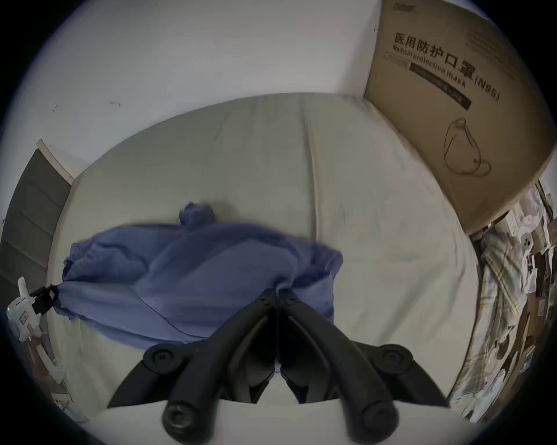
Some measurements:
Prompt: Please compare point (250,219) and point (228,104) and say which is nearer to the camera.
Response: point (250,219)

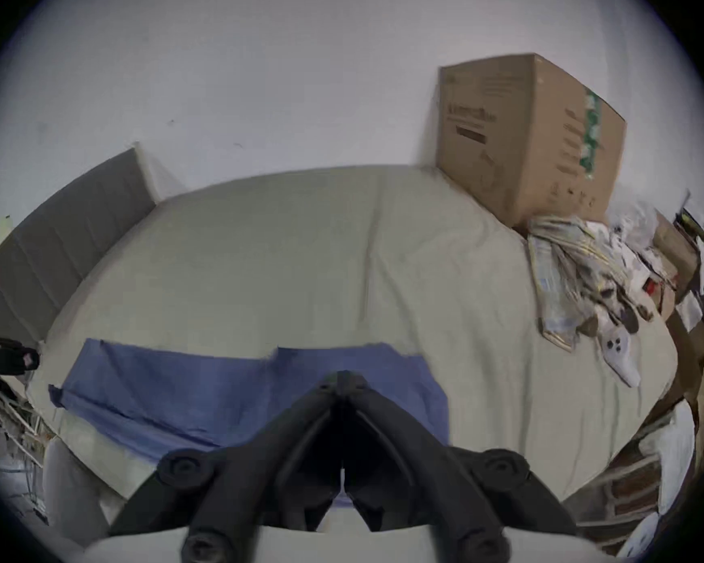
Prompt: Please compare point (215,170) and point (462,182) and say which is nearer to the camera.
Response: point (462,182)

